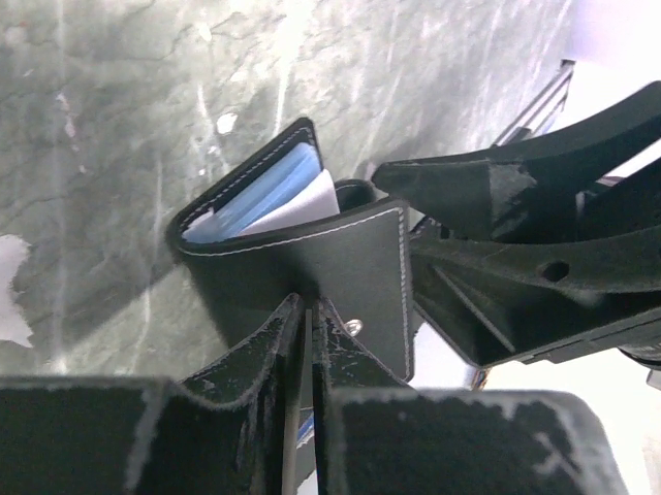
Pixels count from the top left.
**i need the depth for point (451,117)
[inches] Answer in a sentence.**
In this image, the depth of point (451,117) is roughly 12.2in.

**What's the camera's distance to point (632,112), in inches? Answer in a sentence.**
Point (632,112) has a depth from the camera of 6.6in.

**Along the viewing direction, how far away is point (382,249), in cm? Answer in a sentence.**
From the lens, point (382,249) is about 15.2cm away.

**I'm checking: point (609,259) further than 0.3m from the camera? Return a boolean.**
false

